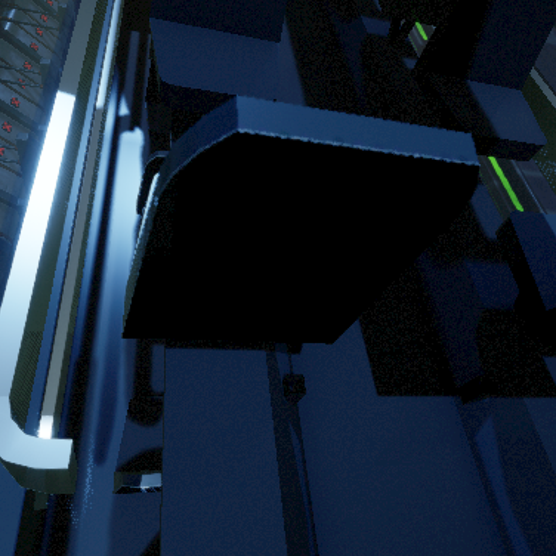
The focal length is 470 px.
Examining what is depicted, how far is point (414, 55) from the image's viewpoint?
288 centimetres

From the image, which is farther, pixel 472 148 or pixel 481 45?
pixel 481 45

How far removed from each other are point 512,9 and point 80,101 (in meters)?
1.80

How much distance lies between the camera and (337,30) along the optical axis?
3058 mm

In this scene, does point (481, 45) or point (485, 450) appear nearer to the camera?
point (485, 450)

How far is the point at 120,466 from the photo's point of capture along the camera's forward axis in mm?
2553

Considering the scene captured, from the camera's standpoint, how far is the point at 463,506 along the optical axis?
1553 mm

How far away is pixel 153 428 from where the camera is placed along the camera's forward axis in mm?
2706

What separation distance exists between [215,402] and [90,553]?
6.26 ft

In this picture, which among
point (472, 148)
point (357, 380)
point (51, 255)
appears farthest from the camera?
point (357, 380)

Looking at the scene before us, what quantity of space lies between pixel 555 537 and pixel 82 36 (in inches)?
87.0

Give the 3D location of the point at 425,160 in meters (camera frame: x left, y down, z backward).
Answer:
(-0.18, -0.14, -0.57)

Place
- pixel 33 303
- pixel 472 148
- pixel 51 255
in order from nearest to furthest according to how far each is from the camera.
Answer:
1. pixel 472 148
2. pixel 33 303
3. pixel 51 255

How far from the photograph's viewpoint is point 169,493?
1.18 m

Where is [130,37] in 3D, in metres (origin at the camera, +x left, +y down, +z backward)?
(1.73, -2.83, -5.33)

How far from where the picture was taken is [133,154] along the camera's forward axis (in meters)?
4.32

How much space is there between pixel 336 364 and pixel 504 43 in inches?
63.2

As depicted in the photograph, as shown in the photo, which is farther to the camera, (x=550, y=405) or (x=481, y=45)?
(x=481, y=45)

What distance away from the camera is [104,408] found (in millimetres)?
3030

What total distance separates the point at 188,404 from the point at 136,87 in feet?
14.6

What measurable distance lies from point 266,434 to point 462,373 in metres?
0.84

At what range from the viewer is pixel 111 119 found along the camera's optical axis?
450 cm

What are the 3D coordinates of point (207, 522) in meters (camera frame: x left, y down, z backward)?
(0.17, 0.58, -1.17)
